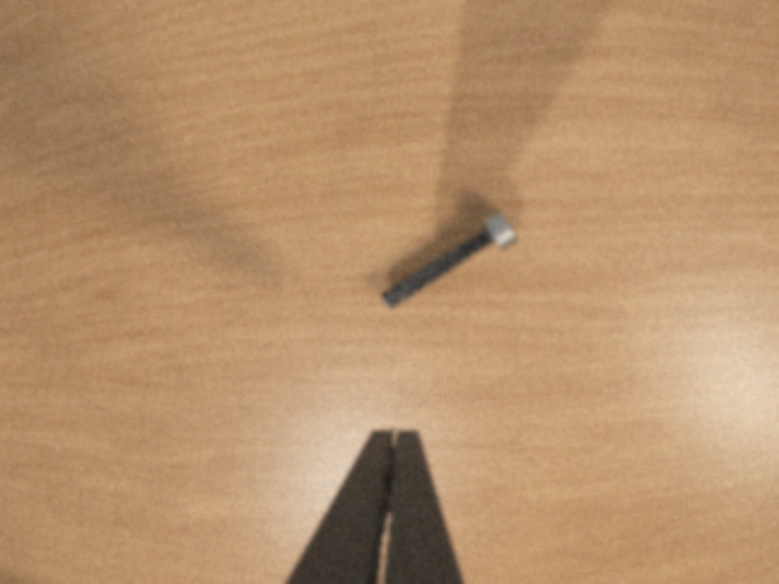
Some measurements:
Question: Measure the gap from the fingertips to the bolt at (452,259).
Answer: approx. 2.7in

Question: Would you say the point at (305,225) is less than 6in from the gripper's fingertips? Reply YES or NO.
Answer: YES

